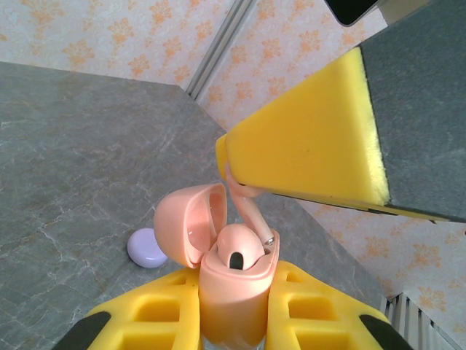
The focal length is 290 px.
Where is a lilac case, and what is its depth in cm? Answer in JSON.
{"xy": [145, 248], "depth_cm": 32.0}
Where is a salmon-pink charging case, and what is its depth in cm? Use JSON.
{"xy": [237, 295], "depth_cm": 7.0}
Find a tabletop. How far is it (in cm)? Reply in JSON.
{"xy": [73, 146], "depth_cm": 40.2}
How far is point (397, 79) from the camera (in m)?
0.063
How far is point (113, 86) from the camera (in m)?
0.593
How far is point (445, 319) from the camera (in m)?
0.591
